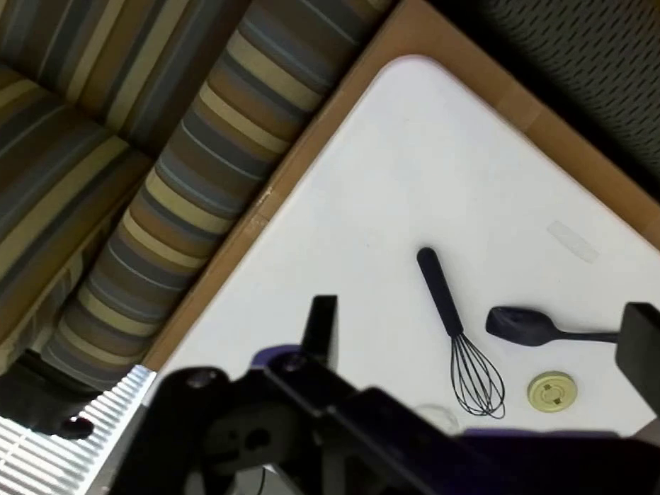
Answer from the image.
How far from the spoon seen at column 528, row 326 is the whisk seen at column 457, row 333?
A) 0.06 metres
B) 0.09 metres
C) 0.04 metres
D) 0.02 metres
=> B
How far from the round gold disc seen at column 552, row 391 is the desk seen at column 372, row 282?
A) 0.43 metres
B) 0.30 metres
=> B
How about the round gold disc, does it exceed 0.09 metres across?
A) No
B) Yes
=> A
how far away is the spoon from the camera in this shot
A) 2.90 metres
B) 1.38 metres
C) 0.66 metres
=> C
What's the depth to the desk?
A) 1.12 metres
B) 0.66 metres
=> B
